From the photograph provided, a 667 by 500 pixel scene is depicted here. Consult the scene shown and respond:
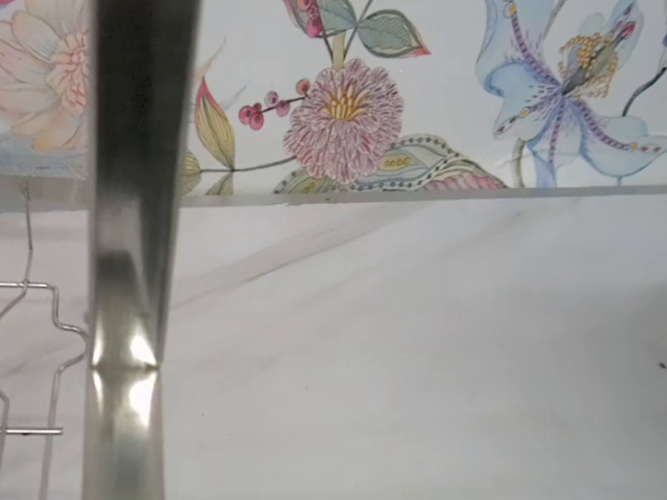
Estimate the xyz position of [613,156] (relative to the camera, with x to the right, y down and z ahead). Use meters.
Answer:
(0.218, -0.065, 0.619)

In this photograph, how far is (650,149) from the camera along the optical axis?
63.0cm

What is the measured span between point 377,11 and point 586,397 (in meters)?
0.268

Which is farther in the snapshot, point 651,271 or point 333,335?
point 651,271

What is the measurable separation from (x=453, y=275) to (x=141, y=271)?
0.356 m

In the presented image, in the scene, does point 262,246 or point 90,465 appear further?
point 262,246

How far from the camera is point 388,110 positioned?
0.514 m

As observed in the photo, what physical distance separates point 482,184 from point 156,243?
51.4 cm

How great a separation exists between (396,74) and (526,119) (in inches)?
4.95

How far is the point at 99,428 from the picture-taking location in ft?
0.269

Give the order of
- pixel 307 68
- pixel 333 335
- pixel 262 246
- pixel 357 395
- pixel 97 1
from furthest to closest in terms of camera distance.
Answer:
pixel 307 68, pixel 262 246, pixel 333 335, pixel 357 395, pixel 97 1

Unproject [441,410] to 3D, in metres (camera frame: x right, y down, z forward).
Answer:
(0.050, 0.076, 0.327)

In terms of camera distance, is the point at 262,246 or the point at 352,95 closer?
the point at 262,246

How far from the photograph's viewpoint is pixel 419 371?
0.346m

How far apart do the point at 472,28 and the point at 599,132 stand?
0.160 m

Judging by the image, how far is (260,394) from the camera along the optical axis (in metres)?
0.304

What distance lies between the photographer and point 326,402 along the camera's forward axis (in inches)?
12.23

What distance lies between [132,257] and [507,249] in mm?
405

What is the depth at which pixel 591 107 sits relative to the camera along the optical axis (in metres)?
0.588

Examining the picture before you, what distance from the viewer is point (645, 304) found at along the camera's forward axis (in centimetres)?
44.6

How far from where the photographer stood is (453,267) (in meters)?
0.434

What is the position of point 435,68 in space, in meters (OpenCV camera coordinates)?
(0.065, -0.119, 0.515)

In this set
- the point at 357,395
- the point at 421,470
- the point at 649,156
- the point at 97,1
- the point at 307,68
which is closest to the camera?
the point at 97,1
